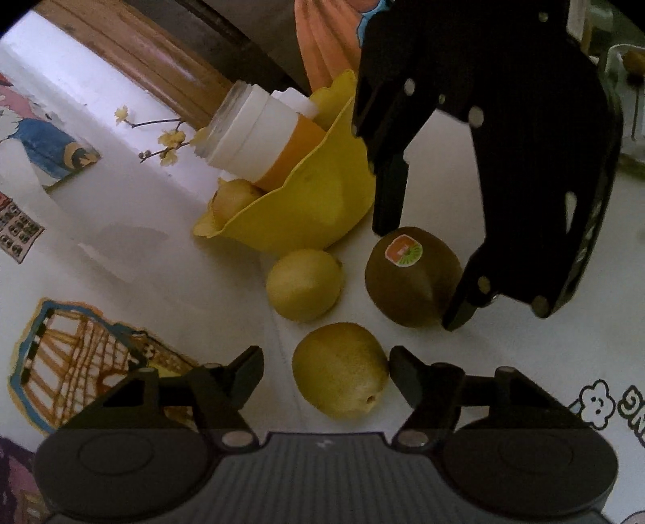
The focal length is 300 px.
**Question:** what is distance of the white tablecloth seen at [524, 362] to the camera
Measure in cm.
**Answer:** 12.5 centimeters

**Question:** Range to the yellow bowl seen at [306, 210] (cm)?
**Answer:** 22.5 centimeters

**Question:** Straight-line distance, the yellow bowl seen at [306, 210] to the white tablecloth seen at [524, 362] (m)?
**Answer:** 0.181 meters

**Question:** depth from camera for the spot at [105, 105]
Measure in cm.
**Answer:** 25.1 centimeters

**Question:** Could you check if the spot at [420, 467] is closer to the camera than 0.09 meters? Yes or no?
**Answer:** yes

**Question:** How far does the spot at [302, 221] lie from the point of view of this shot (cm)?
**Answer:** 23.3 centimeters

